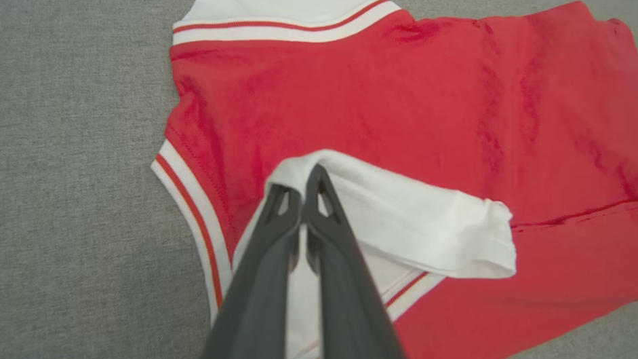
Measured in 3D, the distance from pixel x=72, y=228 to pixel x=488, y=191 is 219 mm.
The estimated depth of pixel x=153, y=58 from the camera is 172 mm.
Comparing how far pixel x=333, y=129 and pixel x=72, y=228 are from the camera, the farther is pixel x=333, y=129.
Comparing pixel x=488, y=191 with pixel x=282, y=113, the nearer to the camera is pixel x=282, y=113.
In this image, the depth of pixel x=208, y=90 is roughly 165 mm.
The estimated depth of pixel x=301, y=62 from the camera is 191 mm.
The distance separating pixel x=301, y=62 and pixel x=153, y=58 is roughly 83 mm.
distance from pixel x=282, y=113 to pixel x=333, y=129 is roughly 31 mm
